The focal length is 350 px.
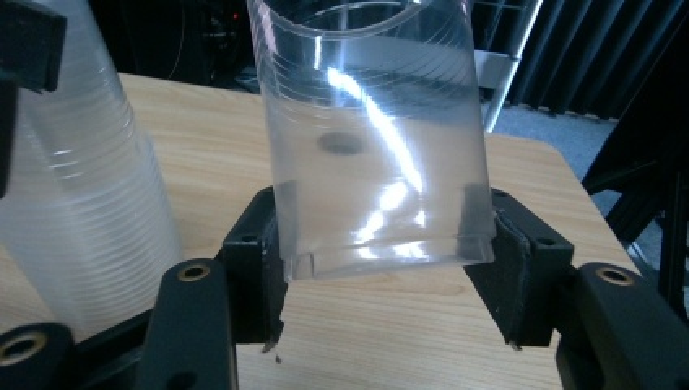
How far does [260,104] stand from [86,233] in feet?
1.01

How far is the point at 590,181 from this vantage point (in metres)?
1.19

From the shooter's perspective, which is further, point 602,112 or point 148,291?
point 602,112

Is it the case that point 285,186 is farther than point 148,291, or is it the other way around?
point 148,291

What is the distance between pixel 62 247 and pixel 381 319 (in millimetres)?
166

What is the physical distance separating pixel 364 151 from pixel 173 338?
0.05 m

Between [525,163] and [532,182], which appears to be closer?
[532,182]

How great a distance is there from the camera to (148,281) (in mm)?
189

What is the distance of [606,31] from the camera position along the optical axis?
5.740 ft

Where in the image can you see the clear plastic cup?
[374,147]

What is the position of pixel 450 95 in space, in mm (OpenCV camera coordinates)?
(23, -21, 76)

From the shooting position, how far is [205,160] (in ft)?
1.07

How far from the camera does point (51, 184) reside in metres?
0.13

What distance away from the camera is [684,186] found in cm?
104.0

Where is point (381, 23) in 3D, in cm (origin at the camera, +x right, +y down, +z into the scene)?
(0.8, -3.5, 7.2)

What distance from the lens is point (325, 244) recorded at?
0.07 m

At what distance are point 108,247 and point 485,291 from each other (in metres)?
0.16

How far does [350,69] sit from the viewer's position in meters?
0.07
